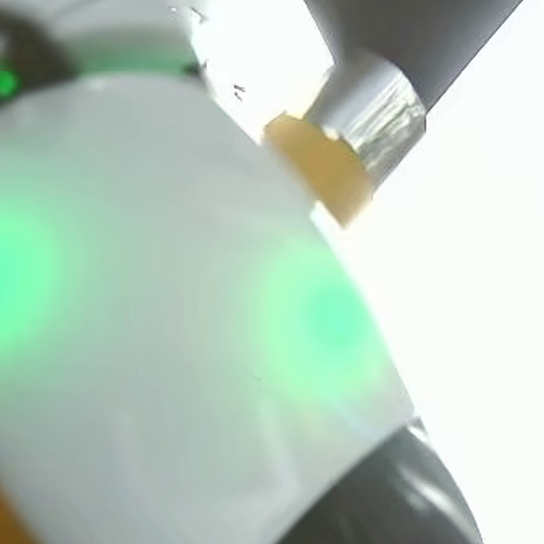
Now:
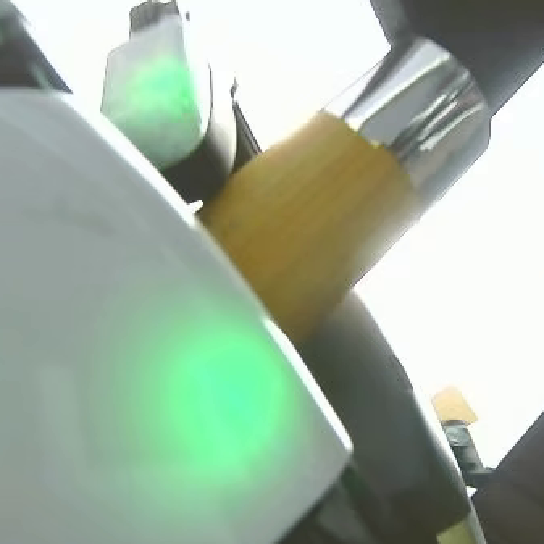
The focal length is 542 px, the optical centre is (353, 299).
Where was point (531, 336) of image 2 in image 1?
out of view
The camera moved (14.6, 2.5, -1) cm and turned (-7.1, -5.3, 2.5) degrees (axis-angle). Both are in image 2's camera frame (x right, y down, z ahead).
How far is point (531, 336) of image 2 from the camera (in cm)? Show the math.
Match in image 1: out of view, so can't triangulate
Depth by eye: about 58.3 cm
